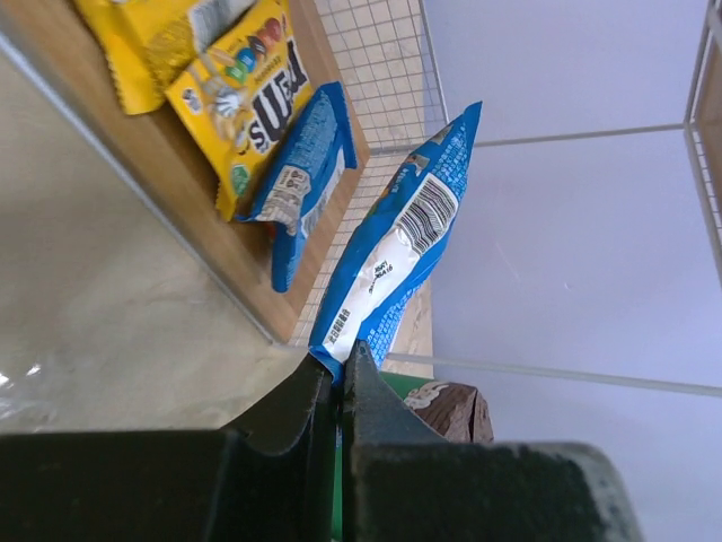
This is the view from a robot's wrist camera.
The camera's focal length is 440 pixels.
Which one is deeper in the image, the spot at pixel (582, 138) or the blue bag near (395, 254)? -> the spot at pixel (582, 138)
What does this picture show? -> It shows a close-up view of a gripper picking up a packaged snack near a wooden shelf with more snack bags on it.
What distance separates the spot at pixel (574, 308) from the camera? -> Around 56.4cm.
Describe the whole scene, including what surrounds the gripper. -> A dark gripper holds a blue snack bag by one end, with a barcode visible on the back of the bag. Behind it, yellow M&M's bags and another blue bag sit on a wooden surface next to a white wire grid. Pale, smooth panels fill the right side, and a brown package and something green are partly visible behind the gripper.
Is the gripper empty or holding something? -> Holding something
